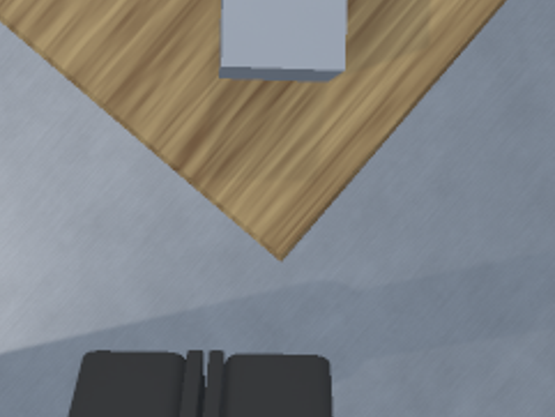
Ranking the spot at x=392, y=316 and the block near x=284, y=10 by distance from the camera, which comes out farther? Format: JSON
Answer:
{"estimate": "spot at x=392, y=316"}
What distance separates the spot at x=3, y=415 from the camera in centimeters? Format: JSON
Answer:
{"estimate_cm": 106.3}
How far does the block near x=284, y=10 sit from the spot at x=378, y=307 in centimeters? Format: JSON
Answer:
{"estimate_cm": 84.6}
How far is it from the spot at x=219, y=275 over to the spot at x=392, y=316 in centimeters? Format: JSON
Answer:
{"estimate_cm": 22.2}
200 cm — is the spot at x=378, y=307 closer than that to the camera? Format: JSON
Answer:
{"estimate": true}
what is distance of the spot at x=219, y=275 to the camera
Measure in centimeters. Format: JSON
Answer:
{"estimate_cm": 107.7}
